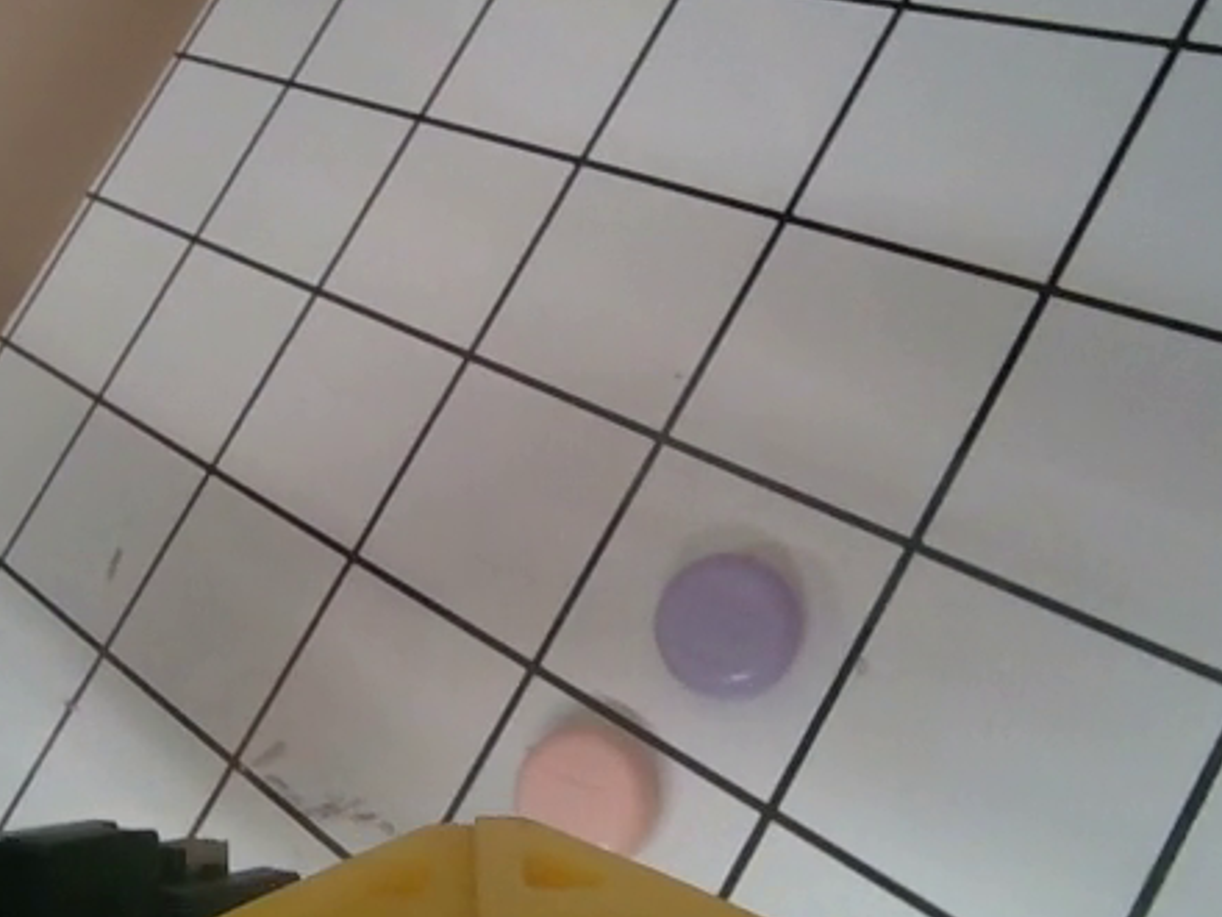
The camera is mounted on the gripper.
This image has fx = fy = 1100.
**Question:** Working up from the photo's lower edge, would the pink disc at x=587, y=776 be met sooner than the purple disc at x=726, y=626?
**Answer:** yes

**Question:** To drag a selection box from the center of the purple disc at x=726, y=626 to the center of the pink disc at x=587, y=776 in top-origin pixel coordinates, would the y displacement be positive or negative?
**Answer:** positive

